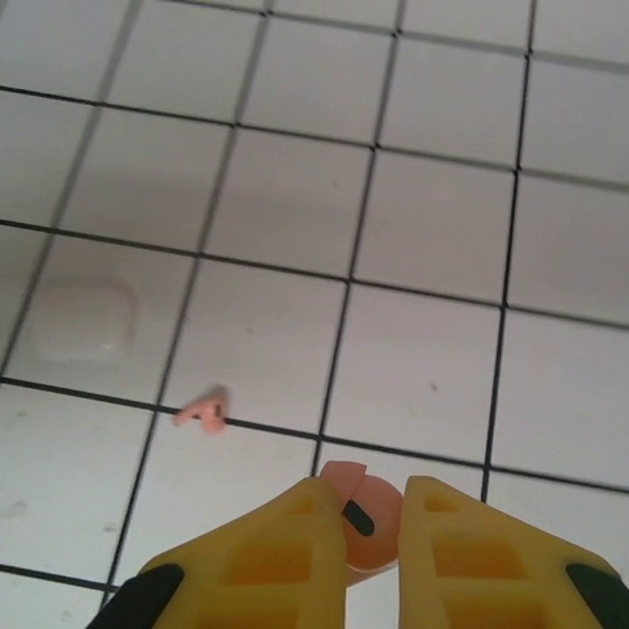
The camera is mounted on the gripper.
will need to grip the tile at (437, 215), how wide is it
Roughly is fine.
Around 9 cm.
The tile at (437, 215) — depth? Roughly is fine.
Around 35 cm.
